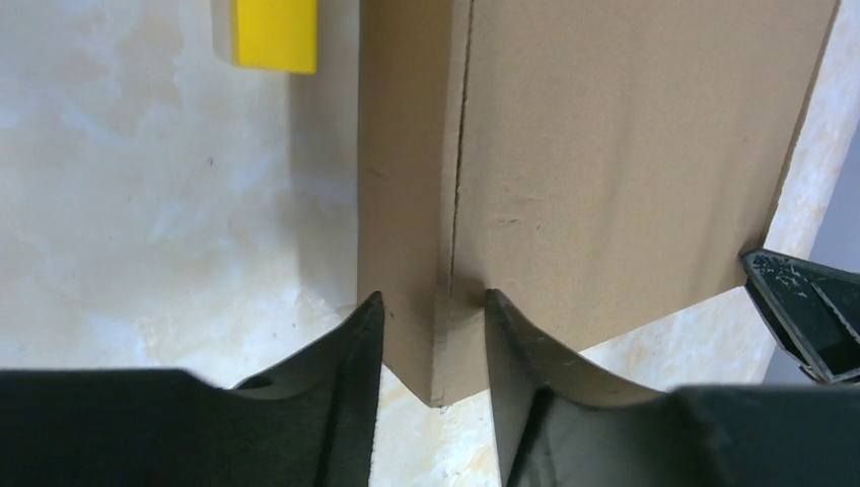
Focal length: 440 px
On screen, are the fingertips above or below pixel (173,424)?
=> above
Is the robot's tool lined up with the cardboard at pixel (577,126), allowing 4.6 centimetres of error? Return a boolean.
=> false
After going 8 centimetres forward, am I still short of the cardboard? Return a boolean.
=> false
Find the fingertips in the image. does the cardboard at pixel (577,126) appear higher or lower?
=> higher
